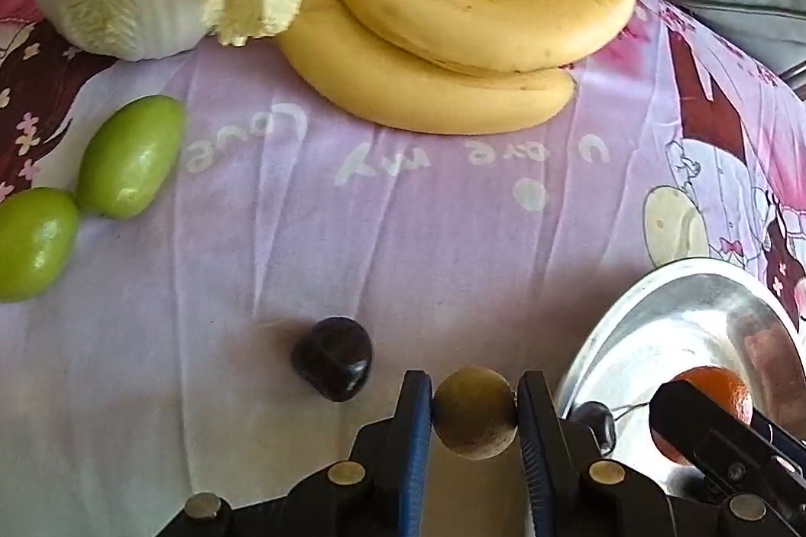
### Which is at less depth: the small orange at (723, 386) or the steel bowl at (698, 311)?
The small orange.

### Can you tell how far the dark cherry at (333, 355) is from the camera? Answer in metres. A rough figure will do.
0.16 metres.

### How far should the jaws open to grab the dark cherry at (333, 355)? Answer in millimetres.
28 millimetres.

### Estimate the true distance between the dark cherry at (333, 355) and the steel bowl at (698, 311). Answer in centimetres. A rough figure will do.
20 centimetres.

